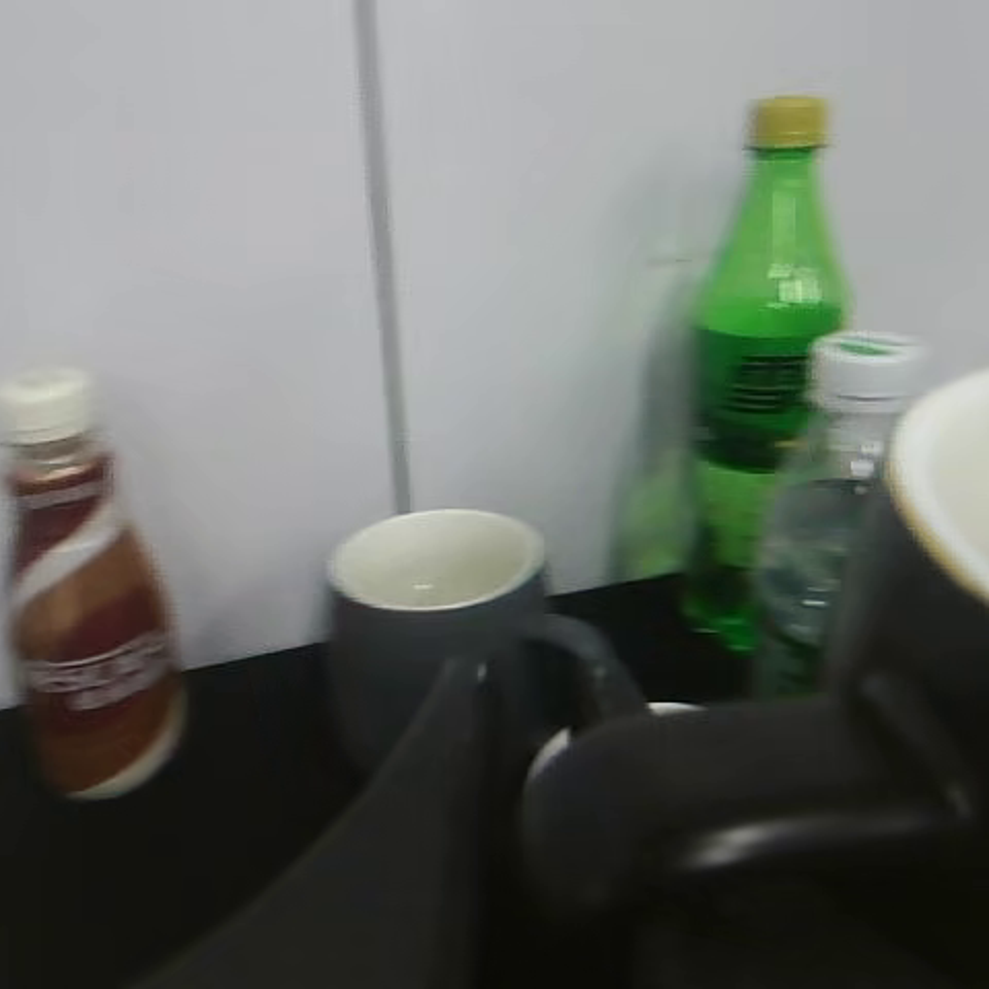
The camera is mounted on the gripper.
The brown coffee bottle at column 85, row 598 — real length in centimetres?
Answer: 15.8 cm
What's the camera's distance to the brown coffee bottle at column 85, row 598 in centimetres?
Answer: 36.1 cm
